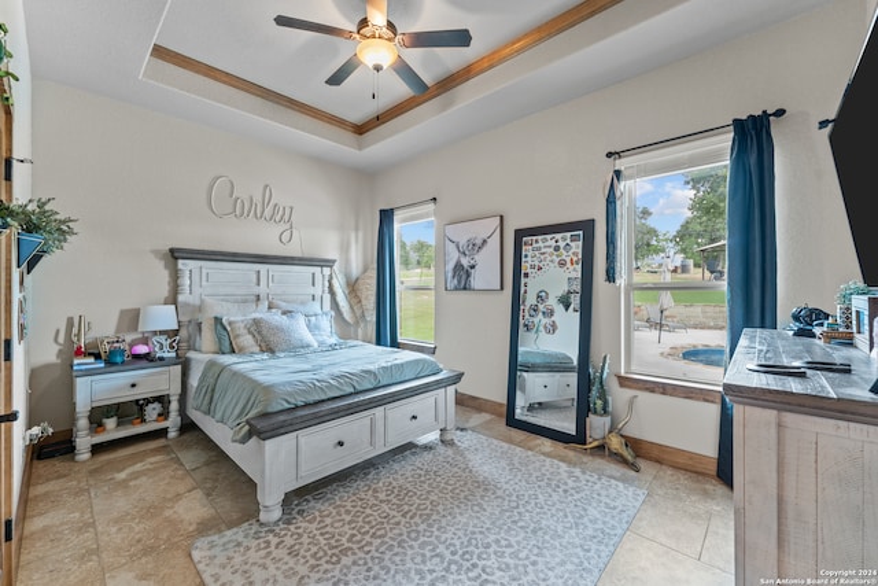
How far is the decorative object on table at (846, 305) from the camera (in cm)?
153.2
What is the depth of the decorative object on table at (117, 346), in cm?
297.3
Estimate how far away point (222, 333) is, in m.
3.17
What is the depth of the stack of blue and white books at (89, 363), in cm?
274.2
